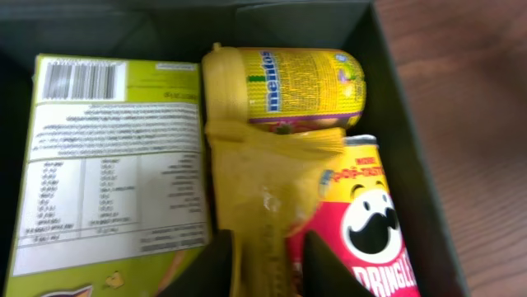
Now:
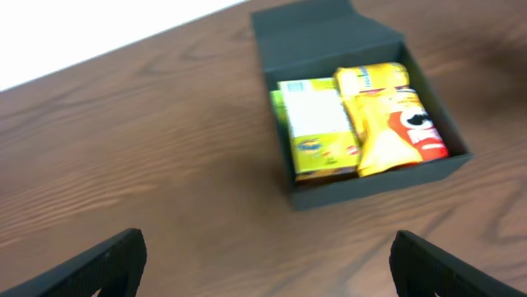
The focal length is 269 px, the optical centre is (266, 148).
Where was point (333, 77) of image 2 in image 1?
[198, 66]
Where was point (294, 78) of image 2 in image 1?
[87, 53]
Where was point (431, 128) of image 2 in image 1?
[399, 255]
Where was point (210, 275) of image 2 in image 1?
out of view
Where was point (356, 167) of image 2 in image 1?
out of view
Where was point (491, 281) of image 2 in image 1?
on the gripper
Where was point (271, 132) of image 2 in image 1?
hidden
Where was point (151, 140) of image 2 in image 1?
out of view
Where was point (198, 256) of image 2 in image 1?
out of view
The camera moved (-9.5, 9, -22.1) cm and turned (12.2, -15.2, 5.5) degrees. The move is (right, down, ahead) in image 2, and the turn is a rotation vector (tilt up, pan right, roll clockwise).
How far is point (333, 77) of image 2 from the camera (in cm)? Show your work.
Match in image 1: (198, 66)
Lens distortion: small
Corrected for the turn = (198, 66) rotated by (-12.2, 15.2, -5.5) degrees = (268, 130)
Disparity in x = 268 - 333 = -65 px
Pixels from centre = 268 - 266 = 2 px
Depth = (focal length · move right - pixels from centre · move ahead) / disparity = (269 · (-9.5) - 2 · (-22.1)) / (-65) = (-2555.5 - (-44.2)) / (-65) = -2511.3 / (-65) = 38.6 cm
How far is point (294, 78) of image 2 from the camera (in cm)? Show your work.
Match in image 1: (87, 53)
Lens distortion: small
Corrected for the turn = (87, 53) rotated by (-12.2, 15.2, -5.5) degrees = (177, 133)
Disparity in x = 177 - 294 = -117 px
Pixels from centre = 177 - 266 = -89 px
Depth = (focal length · move right - pixels from centre · move ahead) / disparity = (269 · (-9.5) - (-89) · (-22.1)) / (-117) = (-2555.5 - 1966.9) / (-117) = -4522.4 / (-117) = 38.7 cm
